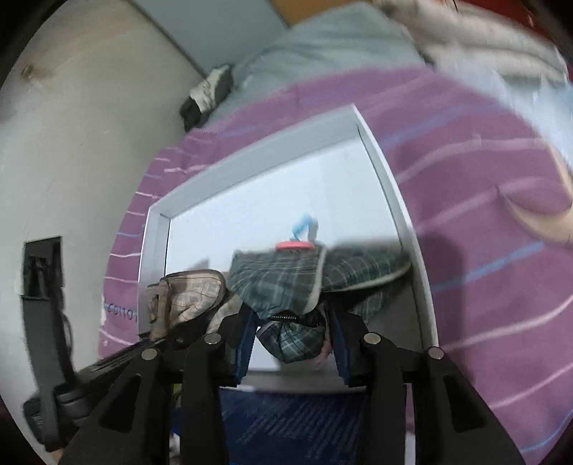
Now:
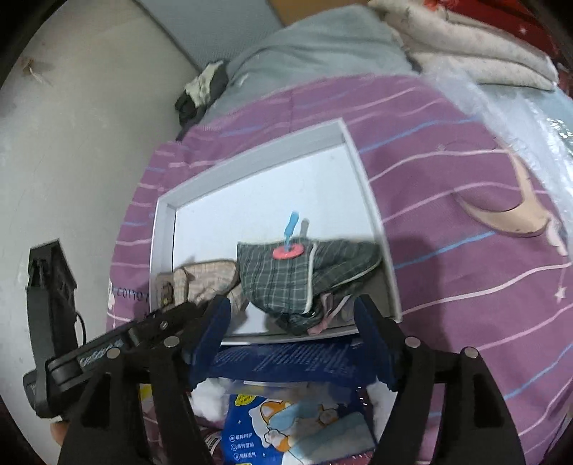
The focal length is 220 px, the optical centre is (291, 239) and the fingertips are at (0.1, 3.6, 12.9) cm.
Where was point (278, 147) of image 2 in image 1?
[283, 143]
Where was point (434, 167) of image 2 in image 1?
[470, 159]
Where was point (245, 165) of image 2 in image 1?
[246, 166]
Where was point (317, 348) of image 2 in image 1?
[324, 412]
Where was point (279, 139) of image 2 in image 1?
[284, 133]
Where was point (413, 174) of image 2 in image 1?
[445, 169]
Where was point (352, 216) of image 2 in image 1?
[372, 223]
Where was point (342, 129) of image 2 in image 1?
[356, 119]
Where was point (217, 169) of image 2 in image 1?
[214, 171]
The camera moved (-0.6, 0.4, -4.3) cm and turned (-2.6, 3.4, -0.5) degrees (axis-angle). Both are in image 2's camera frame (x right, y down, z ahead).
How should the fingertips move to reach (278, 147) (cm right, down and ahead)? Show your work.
Match in image 1: (283, 143)
Lens distortion: small
Without the rotation = (283, 143) rotated by (2.6, -3.4, 0.5) degrees = (270, 130)
Disparity in y = 130 − 147 = -17 px
Pixels from centre = 130 − 239 = -109 px
Depth = (focal length × move down − pixels from centre × move ahead) ÷ disparity = (220 × 0.4 − (-109) × (-4.3)) ÷ (-17) = (88 − 468.7) ÷ (-17) = -380.7 ÷ (-17) = 22.4 cm
Right of the camera ≈ -1.5 cm
Down from the camera ≈ -10.1 cm
From the fingertips = (right, down, depth) − fingertips = (-1.5, -10.1, 22.4) − (0.1, 3.6, 12.9) = (-1.6, -13.7, 9.5) cm
Would closing now pinch that exact spot? no
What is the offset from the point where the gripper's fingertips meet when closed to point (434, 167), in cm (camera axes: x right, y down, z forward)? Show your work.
Match in image 1: (470, 159)
Lens distortion: too large to triangulate
Depth by eye ≈ 15.3 cm
Right of the camera ≈ 12.3 cm
Down from the camera ≈ -6.3 cm
From the fingertips = (right, down, depth) − fingertips = (12.3, -6.3, 15.3) − (0.1, 3.6, 12.9) = (12.2, -9.9, 2.4) cm
Would closing now pinch that exact spot? no
